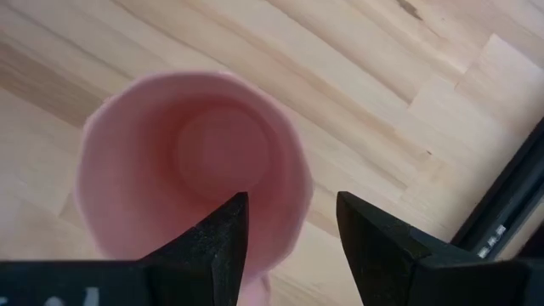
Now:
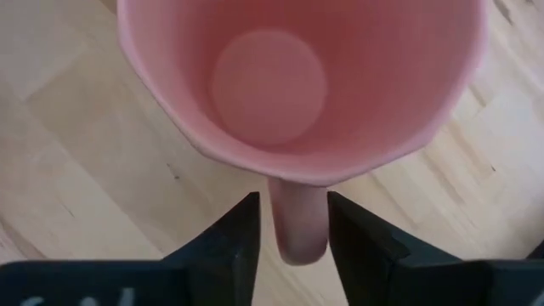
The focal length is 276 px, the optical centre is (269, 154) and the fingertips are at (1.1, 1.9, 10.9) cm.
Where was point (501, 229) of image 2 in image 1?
[447, 199]
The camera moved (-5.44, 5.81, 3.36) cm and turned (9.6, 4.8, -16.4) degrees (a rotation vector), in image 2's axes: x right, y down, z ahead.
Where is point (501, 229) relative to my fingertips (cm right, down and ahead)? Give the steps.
Match in image 1: (447, 199)
Lens distortion: small
With the camera's turn undone = (447, 199) rotated by (-9.6, -4.8, 16.4) degrees = (399, 291)
Parallax in x = 399 - 501 = -102 px
Pixels from centre = 399 - 269 = 130 px
Depth = (focal length × move right - pixels from centre × move ahead) / parallax = (276 × (-5.44) - 130 × 3.36) / (-102) = (-1501.44 - 436.8) / (-102) = -1938.24 / (-102) = 19.0 cm
Right of the camera ≈ 16.2 cm
Down from the camera ≈ 5.2 cm
From the fingertips = (right, down, depth) - fingertips = (16.2, 5.2, 19.0) - (1.1, 1.9, 10.9) = (15.1, 3.3, 8.1) cm
Between the fingers? no
